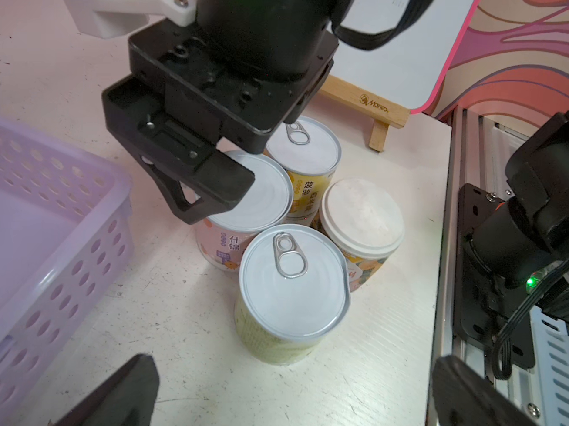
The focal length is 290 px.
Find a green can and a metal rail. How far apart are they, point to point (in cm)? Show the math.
Green can: pixel (293, 284), depth: about 18.5 cm
Metal rail: pixel (449, 266), depth: about 29.7 cm
Gap across the image: about 15.9 cm
Depth gap = 29.7 - 18.5 = 11.2 cm
Distance = sqrt(gap across the image^2 + depth gap^2) = sqrt(15.9^2 + 11.2^2) = 19.4 cm
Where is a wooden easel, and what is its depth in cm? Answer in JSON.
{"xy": [375, 116], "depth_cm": 35.5}
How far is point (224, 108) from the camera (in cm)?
11.7
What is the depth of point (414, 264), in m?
0.291
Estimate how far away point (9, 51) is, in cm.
33.5
